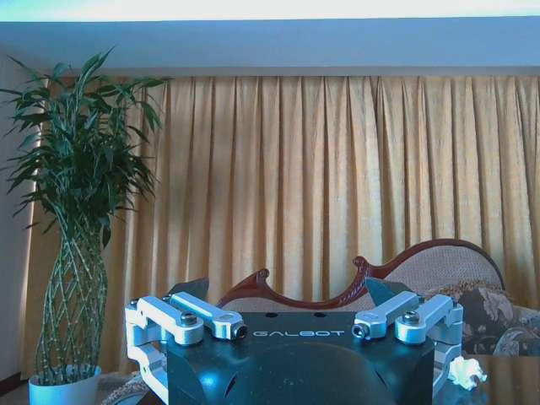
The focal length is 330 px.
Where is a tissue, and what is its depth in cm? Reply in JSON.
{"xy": [461, 371], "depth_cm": 56.5}
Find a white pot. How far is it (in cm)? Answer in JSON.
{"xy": [79, 392], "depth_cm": 167.3}
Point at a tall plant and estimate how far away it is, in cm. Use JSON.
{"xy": [87, 172], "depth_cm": 177.5}
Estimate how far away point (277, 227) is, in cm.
249.3
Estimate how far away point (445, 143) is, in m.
2.539
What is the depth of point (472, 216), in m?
2.460
